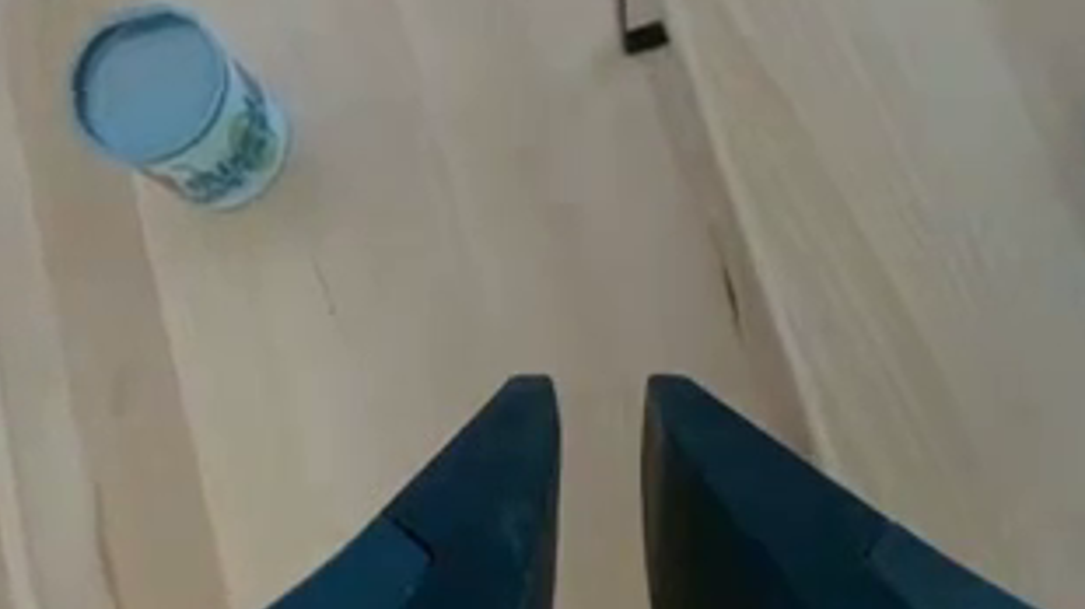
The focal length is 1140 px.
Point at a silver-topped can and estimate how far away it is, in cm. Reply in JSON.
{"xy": [180, 113], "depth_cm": 44.1}
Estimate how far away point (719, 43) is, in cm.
34.4
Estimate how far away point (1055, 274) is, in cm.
31.7
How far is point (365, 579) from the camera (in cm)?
6.5
